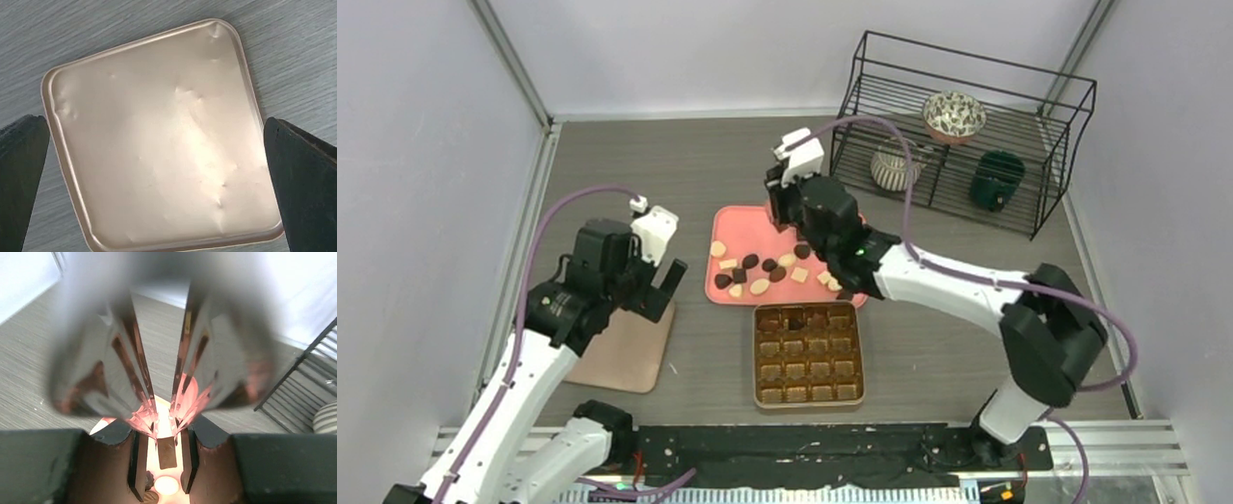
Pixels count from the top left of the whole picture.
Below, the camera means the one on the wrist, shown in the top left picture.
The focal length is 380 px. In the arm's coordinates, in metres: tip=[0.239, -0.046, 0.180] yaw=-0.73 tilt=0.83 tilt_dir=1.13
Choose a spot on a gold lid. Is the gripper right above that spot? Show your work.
Gold lid: pixel (162, 142)
Spot straight below the gripper: (217, 82)
Offset right in the picture: about -0.048 m
Offset up in the picture: about -0.055 m
Picture right, in the arm's axes = (cos(yaw), sin(yaw)) = (cos(-0.73), sin(-0.73)) = (0.745, -0.667)
Picture up, in the arm's axes = (-sin(yaw), cos(yaw)) = (0.667, 0.745)
Move = offset right * picture right + offset up * picture up = -0.048 * (0.745, -0.667) + (-0.055) * (0.667, 0.745) = (-0.072, -0.009) m
Goal = tip + move = (0.239, -0.046) + (-0.072, -0.009) = (0.167, -0.055) m
Distance to move = sqrt((-0.072)^2 + (-0.009)^2) = 0.073 m
Lined up (within 0.02 m)? 0.073 >= 0.02, so no
